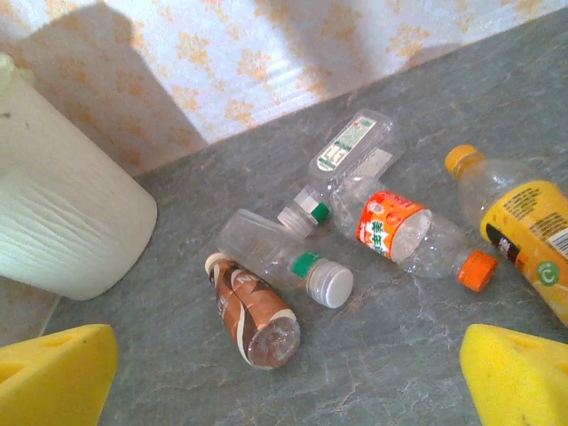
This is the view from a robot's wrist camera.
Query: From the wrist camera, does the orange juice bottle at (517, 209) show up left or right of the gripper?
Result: right
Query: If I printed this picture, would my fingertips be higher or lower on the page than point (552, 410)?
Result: higher
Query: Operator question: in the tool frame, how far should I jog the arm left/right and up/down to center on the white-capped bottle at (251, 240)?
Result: left by 3.9 cm / down by 12.0 cm
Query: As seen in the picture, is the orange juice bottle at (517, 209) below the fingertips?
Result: no
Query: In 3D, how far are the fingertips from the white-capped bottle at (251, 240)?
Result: 28.3 cm
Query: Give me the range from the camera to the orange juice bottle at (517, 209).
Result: 24.7 cm
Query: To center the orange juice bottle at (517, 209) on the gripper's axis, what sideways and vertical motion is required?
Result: right by 16.5 cm / down by 3.5 cm
